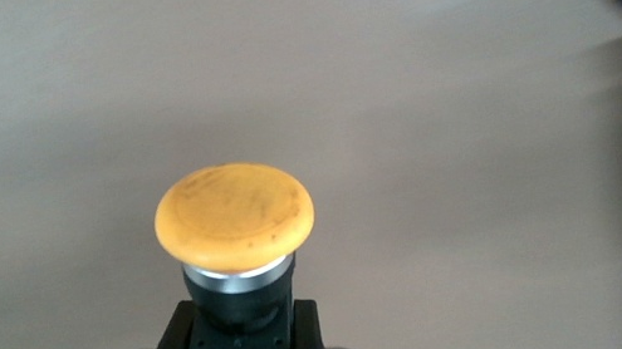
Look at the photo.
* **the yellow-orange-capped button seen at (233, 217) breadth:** 4 cm
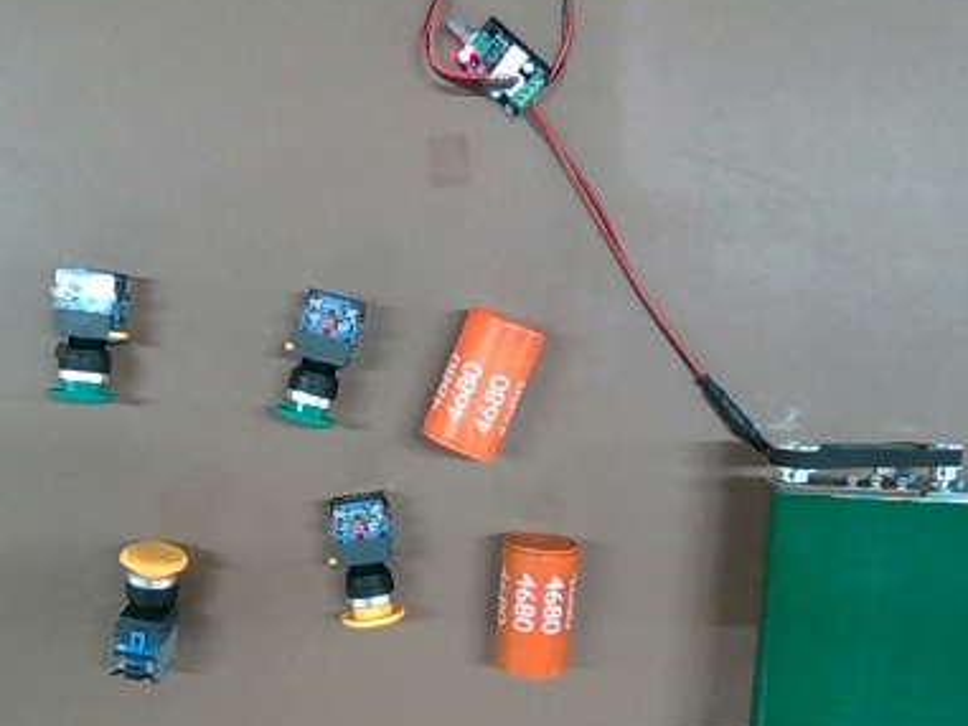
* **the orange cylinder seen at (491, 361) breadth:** 5 cm
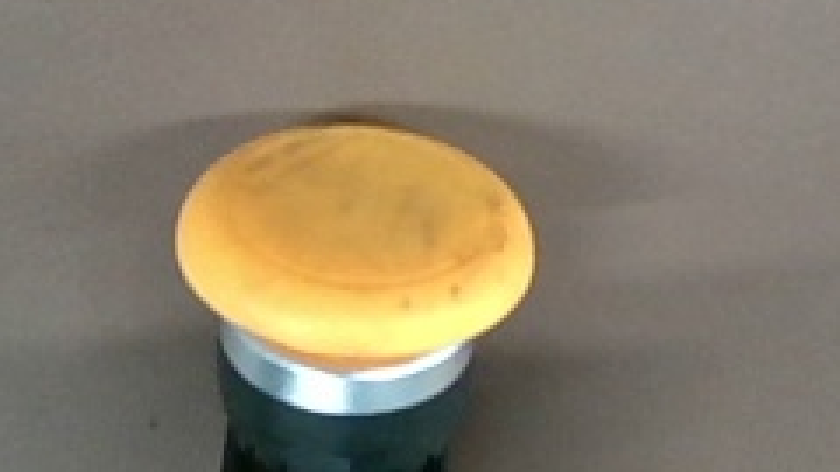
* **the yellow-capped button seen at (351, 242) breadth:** 4 cm
